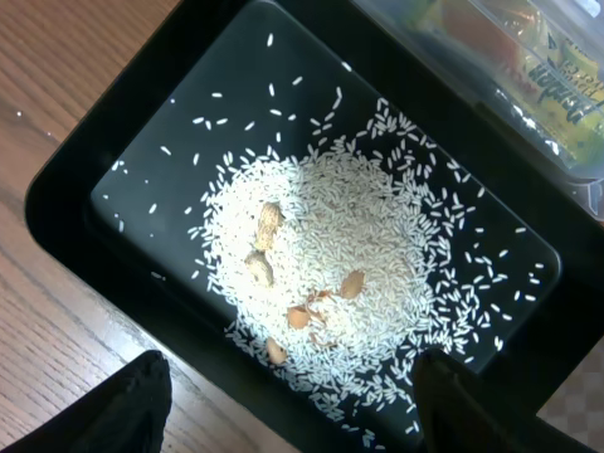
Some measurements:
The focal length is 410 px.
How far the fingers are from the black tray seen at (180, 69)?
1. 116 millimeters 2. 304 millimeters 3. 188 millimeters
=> 3. 188 millimeters
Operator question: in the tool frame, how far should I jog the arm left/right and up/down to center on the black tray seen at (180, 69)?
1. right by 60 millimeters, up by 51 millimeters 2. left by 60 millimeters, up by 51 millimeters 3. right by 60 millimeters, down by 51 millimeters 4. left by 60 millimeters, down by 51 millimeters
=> 2. left by 60 millimeters, up by 51 millimeters
